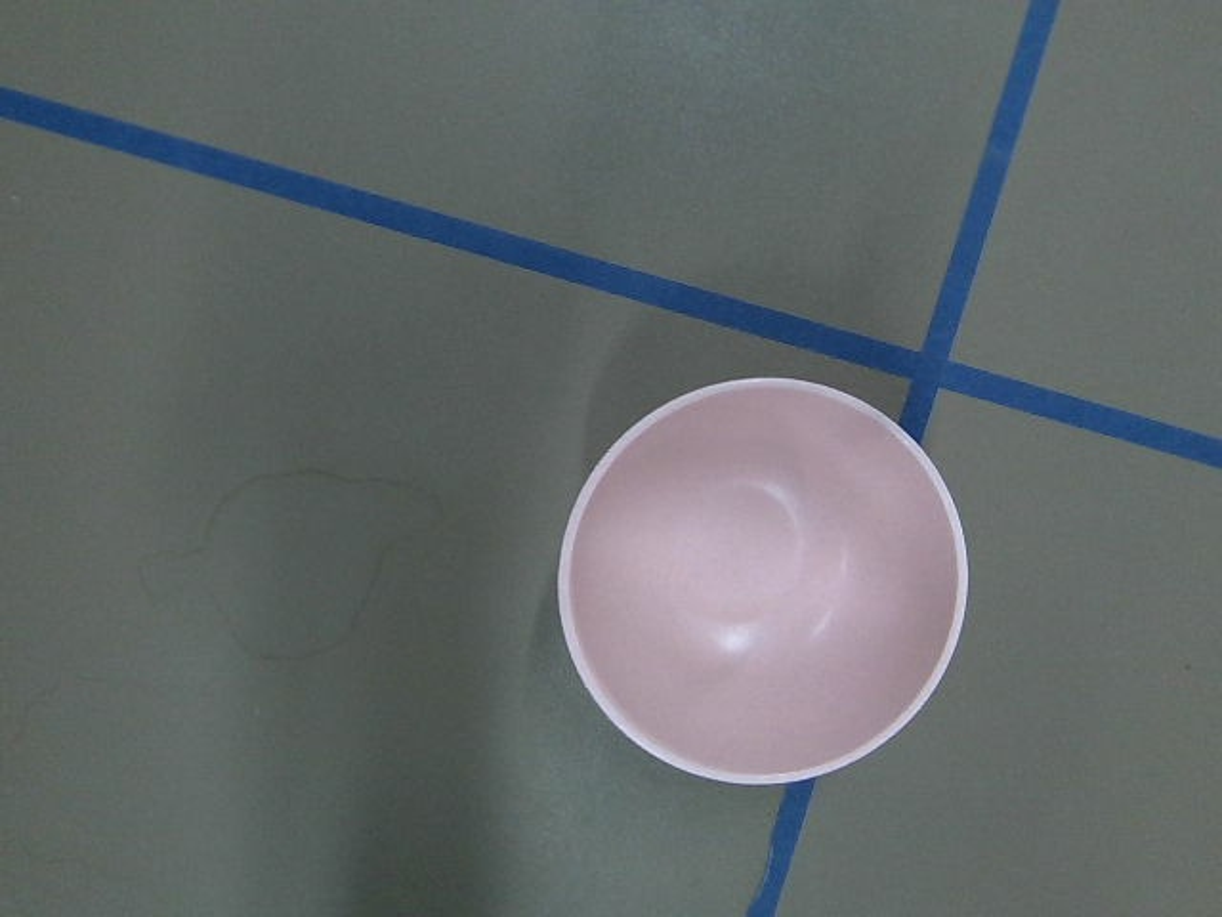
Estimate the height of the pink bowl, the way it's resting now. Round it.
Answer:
6 cm
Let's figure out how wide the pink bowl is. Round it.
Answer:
12 cm
